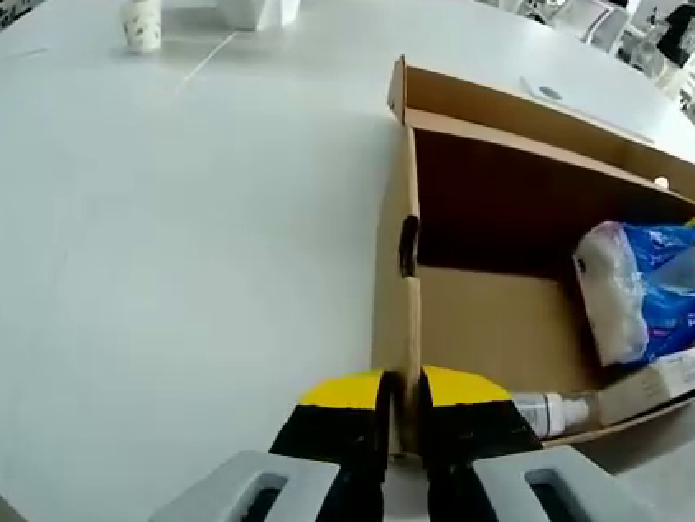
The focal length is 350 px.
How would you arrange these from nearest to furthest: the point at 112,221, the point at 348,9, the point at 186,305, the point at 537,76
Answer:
the point at 186,305 → the point at 112,221 → the point at 537,76 → the point at 348,9

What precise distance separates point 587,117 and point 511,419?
20.86 inches

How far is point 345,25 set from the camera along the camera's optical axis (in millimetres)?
468

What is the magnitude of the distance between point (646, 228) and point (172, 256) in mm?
329

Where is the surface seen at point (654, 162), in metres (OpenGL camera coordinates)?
(0.327, 0.097, -0.253)

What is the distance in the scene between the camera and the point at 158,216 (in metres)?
0.23

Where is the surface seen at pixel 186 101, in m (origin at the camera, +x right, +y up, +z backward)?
(-0.179, 0.160, -0.315)

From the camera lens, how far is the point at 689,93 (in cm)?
225.3

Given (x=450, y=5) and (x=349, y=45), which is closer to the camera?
(x=349, y=45)

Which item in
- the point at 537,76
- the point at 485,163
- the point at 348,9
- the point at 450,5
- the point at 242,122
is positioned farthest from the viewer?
the point at 450,5

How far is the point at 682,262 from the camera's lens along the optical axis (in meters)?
0.15

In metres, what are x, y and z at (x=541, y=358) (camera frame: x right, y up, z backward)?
(0.123, -0.068, -0.198)

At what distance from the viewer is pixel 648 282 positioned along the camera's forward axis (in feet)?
0.53

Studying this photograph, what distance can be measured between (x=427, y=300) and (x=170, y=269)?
17.0cm

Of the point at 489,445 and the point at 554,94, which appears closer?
the point at 489,445

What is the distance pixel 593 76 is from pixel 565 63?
7.8cm

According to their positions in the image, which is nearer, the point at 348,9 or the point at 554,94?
the point at 554,94

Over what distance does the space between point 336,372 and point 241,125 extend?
0.770 ft

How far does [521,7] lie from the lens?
1.96m

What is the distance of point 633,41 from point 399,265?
420.9 cm

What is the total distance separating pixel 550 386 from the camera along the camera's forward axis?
0.19m

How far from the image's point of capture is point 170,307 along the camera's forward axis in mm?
200

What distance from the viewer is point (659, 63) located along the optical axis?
191.3 cm
